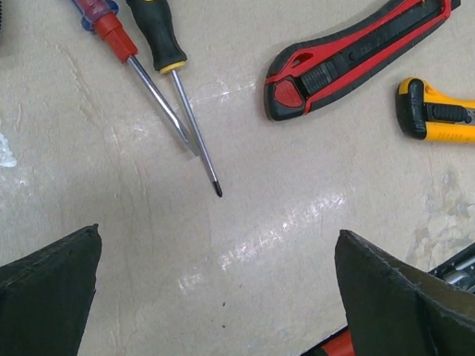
The forward offset of the red-black utility knife at pixel (359, 49) from the gripper's fingertips along the gripper's pointing direction is 13.5 cm.
The side-to-side move that centers the gripper on the red-black utility knife at pixel (359, 49) is 8.1 cm to the right.
